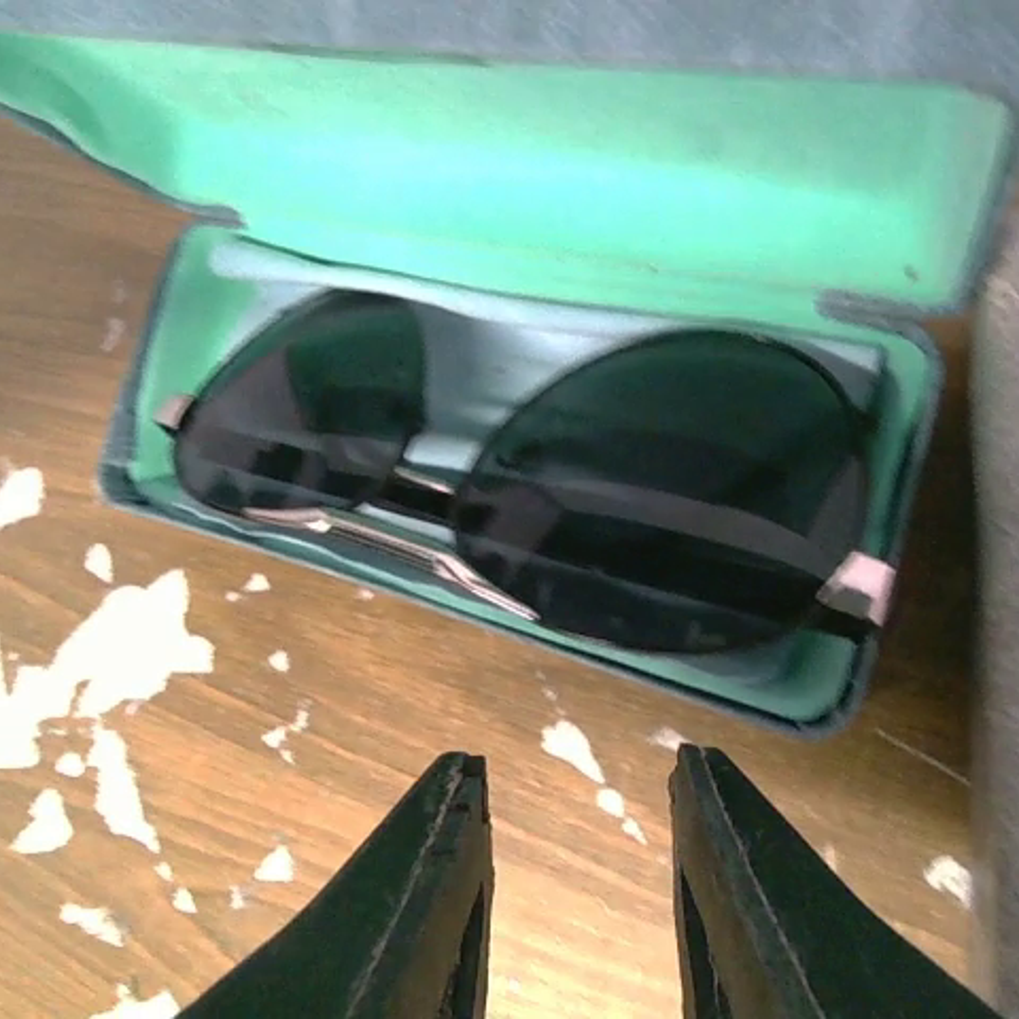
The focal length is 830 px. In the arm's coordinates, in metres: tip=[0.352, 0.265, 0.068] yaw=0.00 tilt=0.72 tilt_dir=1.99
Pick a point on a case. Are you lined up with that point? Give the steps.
Case: pixel (576, 185)
Where the gripper would land if lowered vertically: (684, 752)
Offset right in the image ≈ -0.005 m
Offset up in the image ≈ 0.088 m
Image right, in the arm's axes = (cos(yaw), sin(yaw)) = (cos(0.00), sin(0.00)) = (1.000, 0.000)
Image up, in the arm's axes = (-sin(yaw), cos(yaw)) = (0.000, 1.000)
Move = offset right × image right + offset up × image up = -0.005 × (1.000, 0.000) + 0.088 × (0.000, 1.000) = (-0.005, 0.088) m
New position = tip + move = (0.352, 0.265) + (-0.005, 0.088) = (0.347, 0.353) m
Length of the move = √((-0.005)² + 0.088²) = 0.088 m
Lined up (within 0.02 m)? 0.088 ≥ 0.02, so no
